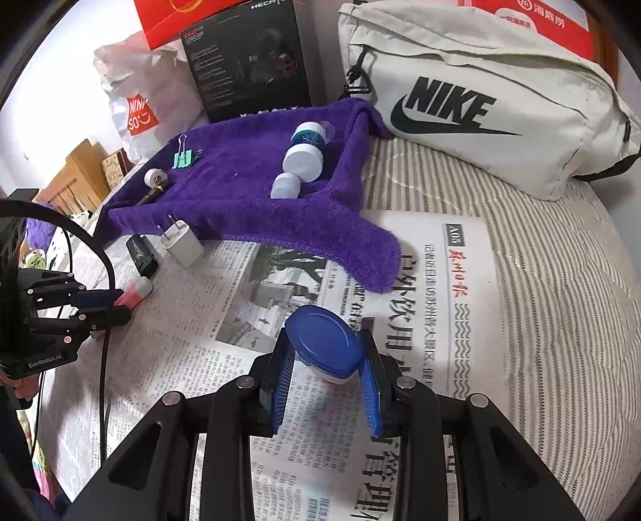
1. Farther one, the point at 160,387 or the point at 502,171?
the point at 502,171
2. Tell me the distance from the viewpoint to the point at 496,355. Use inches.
4.4 in
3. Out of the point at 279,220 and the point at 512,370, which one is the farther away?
the point at 279,220
